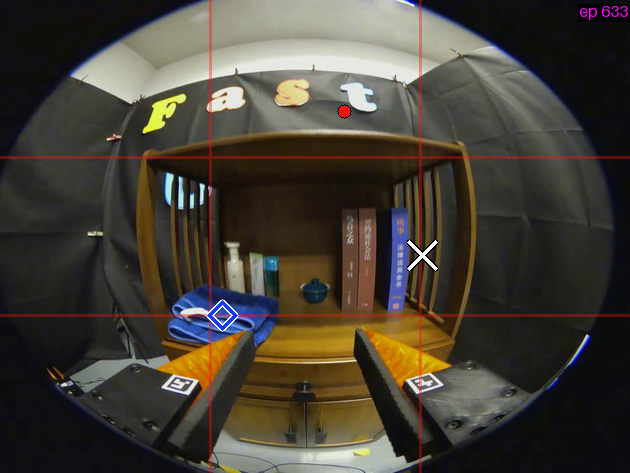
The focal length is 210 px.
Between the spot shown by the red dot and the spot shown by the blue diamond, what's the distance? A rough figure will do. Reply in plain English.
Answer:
~1.24 meters
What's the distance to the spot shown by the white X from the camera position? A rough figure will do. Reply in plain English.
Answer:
Roughly 0.44 meters from the viewpoint.
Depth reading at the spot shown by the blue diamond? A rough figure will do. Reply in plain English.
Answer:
Roughly 0.33 meters from the viewpoint.
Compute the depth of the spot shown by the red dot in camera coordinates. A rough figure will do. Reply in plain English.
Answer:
Maybe 1.01 meters.
